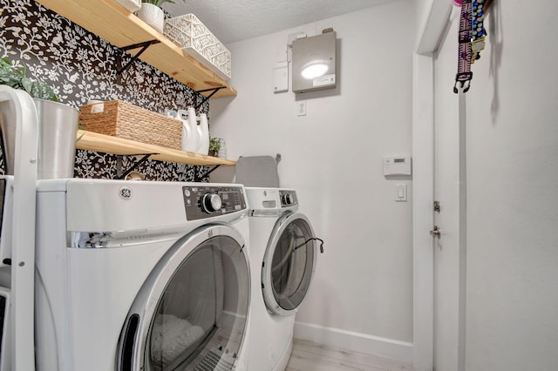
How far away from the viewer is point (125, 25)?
1.24 meters

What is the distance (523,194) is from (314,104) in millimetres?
1498

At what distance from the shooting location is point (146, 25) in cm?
128

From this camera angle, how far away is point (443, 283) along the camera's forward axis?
49.8 inches

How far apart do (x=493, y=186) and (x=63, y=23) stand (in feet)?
6.42

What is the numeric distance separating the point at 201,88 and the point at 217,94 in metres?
0.15

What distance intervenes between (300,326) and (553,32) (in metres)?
1.98

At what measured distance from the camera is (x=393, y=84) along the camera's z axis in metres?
1.68

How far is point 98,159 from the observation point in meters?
1.36

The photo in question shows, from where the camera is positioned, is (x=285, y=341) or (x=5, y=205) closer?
(x=5, y=205)

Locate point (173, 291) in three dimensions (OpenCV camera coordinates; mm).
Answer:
(-297, 297, 670)

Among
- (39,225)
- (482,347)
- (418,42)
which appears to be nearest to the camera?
(39,225)

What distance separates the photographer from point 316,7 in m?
1.74

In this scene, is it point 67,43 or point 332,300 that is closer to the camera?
point 67,43

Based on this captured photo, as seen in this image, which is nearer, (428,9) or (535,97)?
(535,97)

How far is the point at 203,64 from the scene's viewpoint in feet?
5.63

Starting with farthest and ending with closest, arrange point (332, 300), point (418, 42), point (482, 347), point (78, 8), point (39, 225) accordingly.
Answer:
point (332, 300), point (418, 42), point (78, 8), point (482, 347), point (39, 225)

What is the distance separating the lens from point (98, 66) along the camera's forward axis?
1.35m

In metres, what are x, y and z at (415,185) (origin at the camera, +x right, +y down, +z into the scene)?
(0.87, 0.00, 1.53)

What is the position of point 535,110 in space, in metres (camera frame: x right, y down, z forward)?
(0.58, -0.17, 0.54)

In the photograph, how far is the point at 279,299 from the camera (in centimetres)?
117

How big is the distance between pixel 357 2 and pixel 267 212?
1.66 meters

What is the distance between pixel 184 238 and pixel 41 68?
46.4 inches
